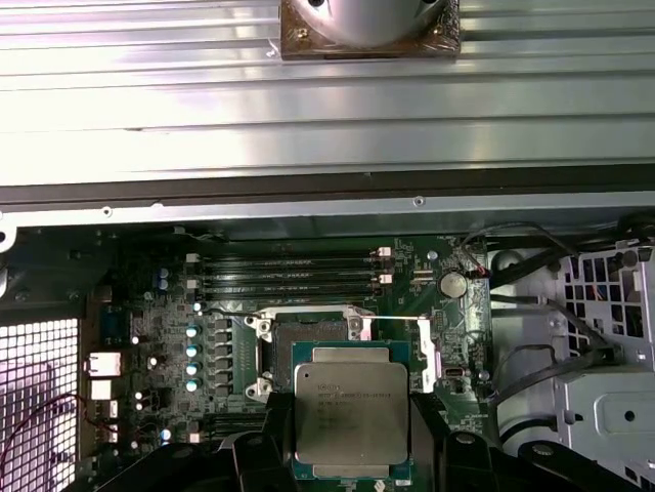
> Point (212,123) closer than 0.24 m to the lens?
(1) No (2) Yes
1
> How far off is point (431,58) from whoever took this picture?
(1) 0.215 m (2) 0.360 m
2
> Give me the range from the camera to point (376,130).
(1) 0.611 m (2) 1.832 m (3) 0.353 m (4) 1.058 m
3
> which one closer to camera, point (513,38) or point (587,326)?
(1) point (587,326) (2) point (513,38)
1
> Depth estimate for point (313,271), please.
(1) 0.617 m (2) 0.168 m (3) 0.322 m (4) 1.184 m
3
